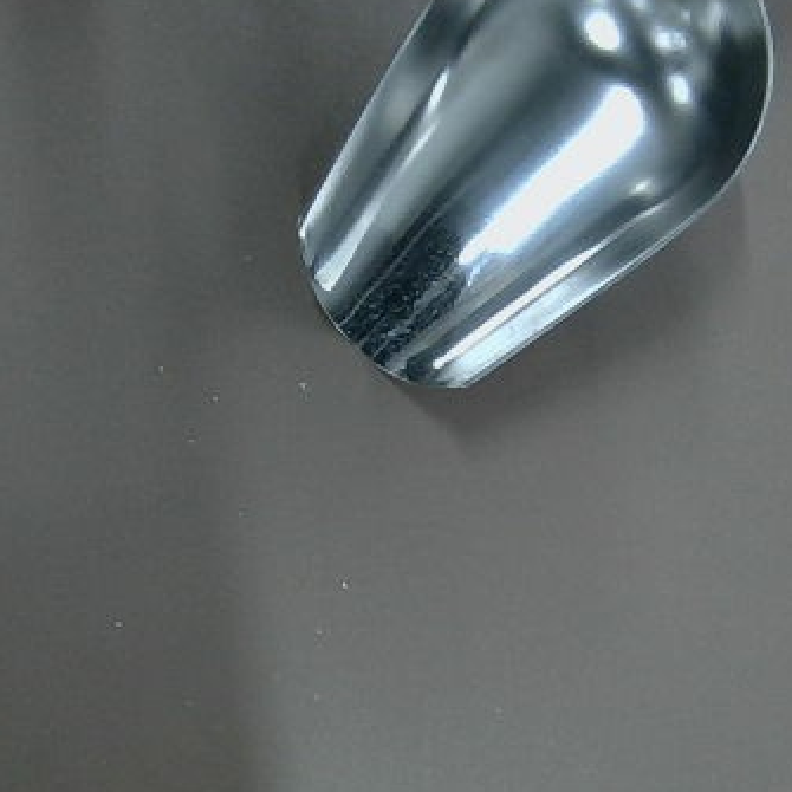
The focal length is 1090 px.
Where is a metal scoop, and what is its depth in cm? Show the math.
Pixel: (547, 135)
Edge pixels: (417, 23), (691, 222)
Size in pixels = sqrt((691 - 417)^2 + (222 - 23)^2) = 339 px
Physical size ≈ 9.6 cm
Distance = focal length * physical size / size in pixels = 1090 * 9.6 / 339 = 30.9 cm
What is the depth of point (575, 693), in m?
0.34
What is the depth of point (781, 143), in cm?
34.1
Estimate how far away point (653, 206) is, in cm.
31.3
